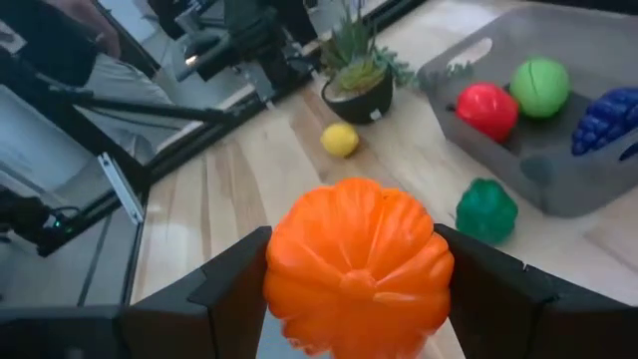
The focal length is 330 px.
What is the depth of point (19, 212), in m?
0.634
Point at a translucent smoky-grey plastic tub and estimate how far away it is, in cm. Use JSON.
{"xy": [568, 183], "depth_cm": 22.3}
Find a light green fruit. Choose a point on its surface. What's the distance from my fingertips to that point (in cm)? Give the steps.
Where the fingertips would meet: at (351, 236), depth ≈ 10.9 cm
Light green fruit: at (539, 85), depth ≈ 30.0 cm
Ahead = object depth - fingertip depth = 30.0 - 10.9 = 19.1 cm
Right of the fingertips ≈ 19.4 cm
Down from the fingertips ≈ -10.8 cm
Straight-line distance = sqrt(ahead^2 + right^2 + down^2) = sqrt(19.1^2 + 19.4^2 + (-10.8)^2) = 29.3 cm
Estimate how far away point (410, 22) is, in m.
0.614
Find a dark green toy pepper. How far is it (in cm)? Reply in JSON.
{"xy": [485, 208], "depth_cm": 24.8}
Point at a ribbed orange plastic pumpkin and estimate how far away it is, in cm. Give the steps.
Position in the image: (362, 260)
Edges: (267, 262), (450, 276)
Size in pixels = sqrt((450 - 267)^2 + (276 - 262)^2) = 184 px
True size ≈ 5.0 cm
Distance from the camera = focal length * true size / size in pixels = 330 * 5.0 / 184 = 9.0 cm
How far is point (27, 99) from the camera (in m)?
0.524
